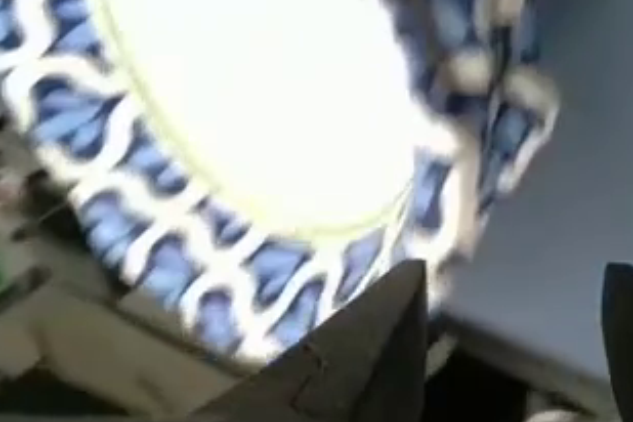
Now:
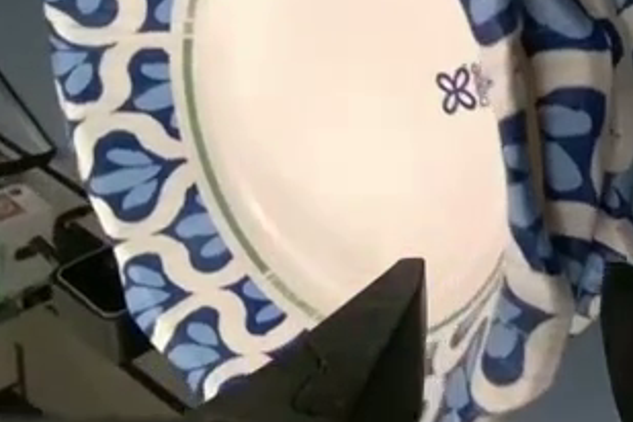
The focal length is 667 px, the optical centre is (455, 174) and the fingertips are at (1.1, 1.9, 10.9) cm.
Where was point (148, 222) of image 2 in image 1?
[99, 160]
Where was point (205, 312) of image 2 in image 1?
[170, 238]
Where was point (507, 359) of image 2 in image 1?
[429, 212]
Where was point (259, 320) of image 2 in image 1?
[223, 237]
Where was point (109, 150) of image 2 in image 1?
[45, 96]
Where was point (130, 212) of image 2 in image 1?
[79, 152]
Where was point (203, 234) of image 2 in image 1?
[157, 163]
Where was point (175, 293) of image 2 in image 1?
[138, 224]
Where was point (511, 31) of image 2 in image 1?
out of view
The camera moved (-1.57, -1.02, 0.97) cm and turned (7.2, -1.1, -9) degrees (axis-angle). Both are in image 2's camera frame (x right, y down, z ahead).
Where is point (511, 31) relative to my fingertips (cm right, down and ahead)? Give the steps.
In image 1: out of view, so can't triangulate
Estimated depth: about 9.6 cm
Right of the camera = (x - centre x) * depth / focal length = (511 - 455) * 9.6 / 667 = 0.8 cm
Down from the camera = (y - centre y) * depth / focal length = (31 - 174) * 9.6 / 667 = -2.1 cm
From the fingertips = (right, down, depth) - fingertips = (0.8, -2.1, 9.6) - (1.1, 1.9, 10.9) = (-0.3, -4.0, -1.3) cm
Would the fingertips close on that exact spot? no
